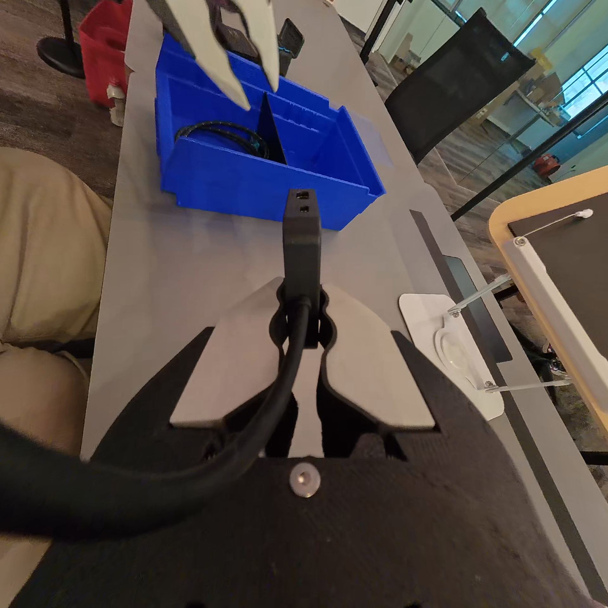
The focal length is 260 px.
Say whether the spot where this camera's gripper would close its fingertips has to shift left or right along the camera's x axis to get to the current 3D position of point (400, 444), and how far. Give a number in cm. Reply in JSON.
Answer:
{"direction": "right", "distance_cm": 2.2}

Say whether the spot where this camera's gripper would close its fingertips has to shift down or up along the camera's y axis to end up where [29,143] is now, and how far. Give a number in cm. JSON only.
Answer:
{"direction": "up", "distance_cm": 60.6}

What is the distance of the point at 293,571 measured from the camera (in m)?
0.039

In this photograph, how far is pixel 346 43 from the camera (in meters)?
1.061

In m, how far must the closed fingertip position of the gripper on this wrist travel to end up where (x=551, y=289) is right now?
0.315

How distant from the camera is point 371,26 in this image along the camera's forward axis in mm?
3885

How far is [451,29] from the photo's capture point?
13.156 ft

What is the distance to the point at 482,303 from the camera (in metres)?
0.579

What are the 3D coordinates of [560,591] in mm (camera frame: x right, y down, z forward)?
(41, 45, 40)

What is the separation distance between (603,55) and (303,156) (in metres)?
7.130

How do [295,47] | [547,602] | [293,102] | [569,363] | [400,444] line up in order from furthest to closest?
[295,47] > [293,102] > [569,363] > [400,444] > [547,602]

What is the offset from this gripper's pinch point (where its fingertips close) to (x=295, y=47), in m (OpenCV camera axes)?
(-0.021, -0.610, 0.473)

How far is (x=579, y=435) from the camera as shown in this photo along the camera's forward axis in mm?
1806

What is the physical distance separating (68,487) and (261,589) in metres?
0.031

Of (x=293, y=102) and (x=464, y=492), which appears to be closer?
(x=464, y=492)

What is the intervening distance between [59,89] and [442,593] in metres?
1.869

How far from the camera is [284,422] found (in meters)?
0.264

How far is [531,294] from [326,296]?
0.331 meters

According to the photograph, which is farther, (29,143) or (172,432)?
(29,143)

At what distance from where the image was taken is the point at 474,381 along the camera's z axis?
0.427 m

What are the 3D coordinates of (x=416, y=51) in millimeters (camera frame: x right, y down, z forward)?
(1829, -4107, 4143)

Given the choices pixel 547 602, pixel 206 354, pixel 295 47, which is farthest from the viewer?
pixel 295 47

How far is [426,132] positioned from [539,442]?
113.8 cm

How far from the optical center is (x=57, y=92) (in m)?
1.136

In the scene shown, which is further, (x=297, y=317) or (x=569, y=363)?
(x=569, y=363)

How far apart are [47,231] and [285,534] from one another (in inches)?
14.36

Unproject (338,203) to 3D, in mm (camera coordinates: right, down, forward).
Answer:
(52, -150, 380)
